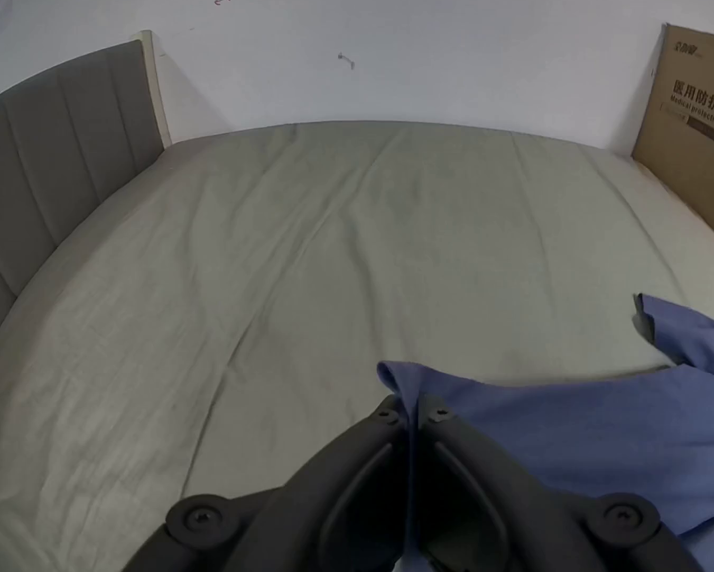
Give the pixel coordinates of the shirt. (615,444)
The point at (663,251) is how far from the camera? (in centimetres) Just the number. 28.9
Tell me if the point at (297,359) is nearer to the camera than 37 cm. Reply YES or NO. YES
